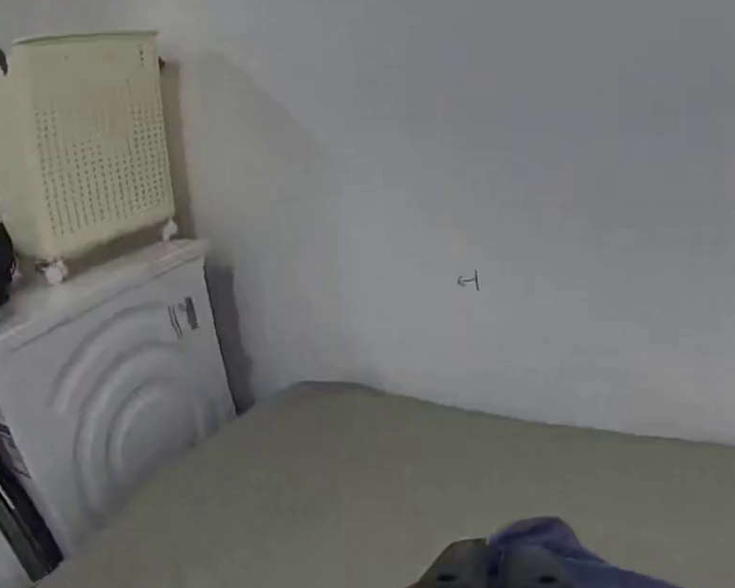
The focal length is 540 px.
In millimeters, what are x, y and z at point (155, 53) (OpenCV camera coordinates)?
(-518, -551, 1143)

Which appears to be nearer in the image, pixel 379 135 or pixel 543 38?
pixel 543 38

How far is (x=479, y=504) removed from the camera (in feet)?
2.622

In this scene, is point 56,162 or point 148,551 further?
point 56,162

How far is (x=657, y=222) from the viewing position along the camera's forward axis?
82.5cm

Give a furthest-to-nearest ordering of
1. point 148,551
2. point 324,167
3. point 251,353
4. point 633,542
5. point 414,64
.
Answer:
point 251,353 > point 324,167 > point 414,64 > point 148,551 > point 633,542

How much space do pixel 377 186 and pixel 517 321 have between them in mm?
388

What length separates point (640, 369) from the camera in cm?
91.7

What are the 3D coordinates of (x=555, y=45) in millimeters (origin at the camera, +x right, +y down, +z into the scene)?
(300, -433, 820)

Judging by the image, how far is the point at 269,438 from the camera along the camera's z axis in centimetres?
104.6

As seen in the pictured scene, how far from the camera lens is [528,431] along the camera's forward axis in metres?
0.979

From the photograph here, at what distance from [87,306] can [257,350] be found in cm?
52.8

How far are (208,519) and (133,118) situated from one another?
33.61 inches

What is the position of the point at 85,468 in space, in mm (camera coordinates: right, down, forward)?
(-553, 315, 924)

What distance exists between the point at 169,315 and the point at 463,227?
642 millimetres

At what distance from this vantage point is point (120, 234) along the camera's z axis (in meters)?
1.148

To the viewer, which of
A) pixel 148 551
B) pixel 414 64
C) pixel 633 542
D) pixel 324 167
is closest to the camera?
pixel 633 542

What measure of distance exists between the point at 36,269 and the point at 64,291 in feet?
0.471

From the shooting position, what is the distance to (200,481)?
926 mm

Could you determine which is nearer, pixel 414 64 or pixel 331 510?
pixel 331 510

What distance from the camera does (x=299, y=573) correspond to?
2.295ft

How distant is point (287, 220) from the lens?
121.3 cm

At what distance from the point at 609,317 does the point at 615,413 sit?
207 millimetres
